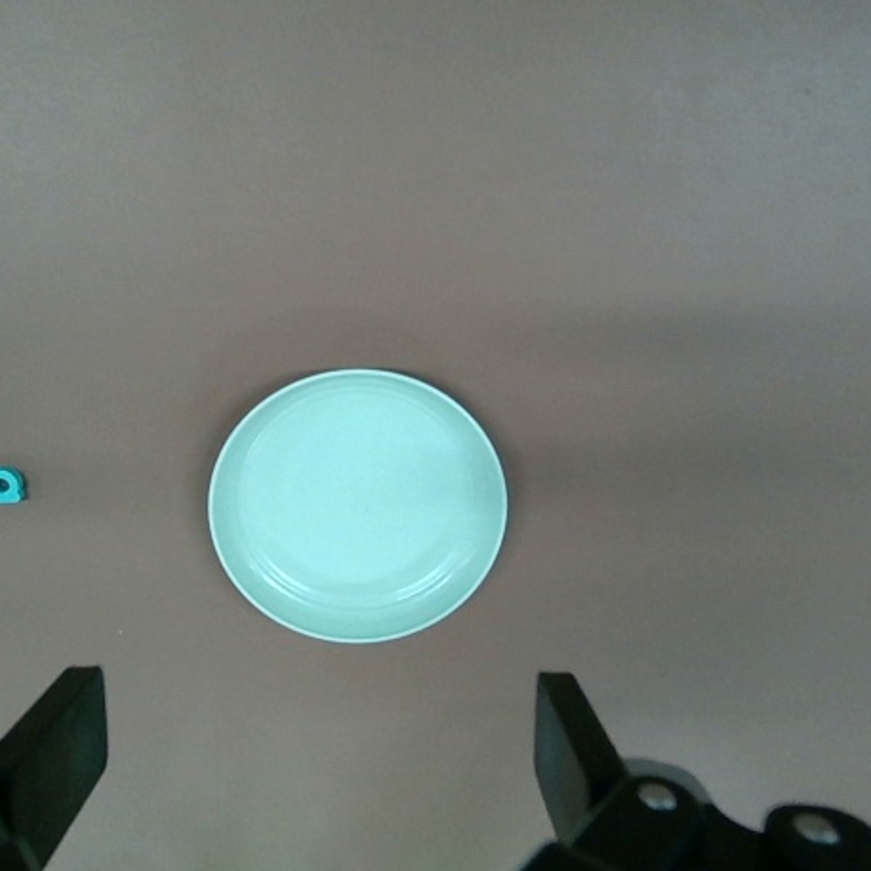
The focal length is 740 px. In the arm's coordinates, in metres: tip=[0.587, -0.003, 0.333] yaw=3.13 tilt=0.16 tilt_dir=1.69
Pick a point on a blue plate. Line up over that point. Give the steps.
Blue plate: at (361, 488)
Going straight down, the gripper lands at: (343, 378)
Offset right in the picture ≈ 0.010 m
Offset up in the picture ≈ -0.081 m
Picture right, in the arm's axes = (cos(yaw), sin(yaw)) = (cos(3.13), sin(3.13)) = (-1.000, 0.012)
Picture up, in the arm's axes = (-sin(yaw), cos(yaw)) = (-0.012, -1.000)
Move = offset right * picture right + offset up * picture up = 0.010 * (-1.000, 0.012) + (-0.081) * (-0.012, -1.000) = (-0.009, 0.081) m
Goal = tip + move = (0.587, -0.003) + (-0.009, 0.081) = (0.578, 0.078) m
Length of the move = sqrt((-0.009)^2 + 0.081^2) = 0.081 m
Lined up to begin with (within 0.02 m)? 0.081 >= 0.02, so no
